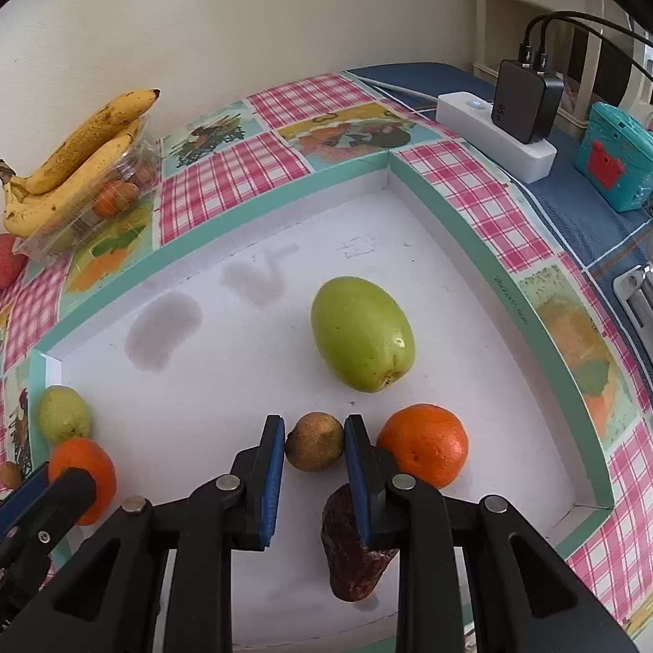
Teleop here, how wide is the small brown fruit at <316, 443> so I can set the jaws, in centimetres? 2.1 cm
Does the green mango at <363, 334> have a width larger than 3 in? No
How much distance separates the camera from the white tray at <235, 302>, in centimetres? 16.9 cm
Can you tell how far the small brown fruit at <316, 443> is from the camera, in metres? 0.110 m
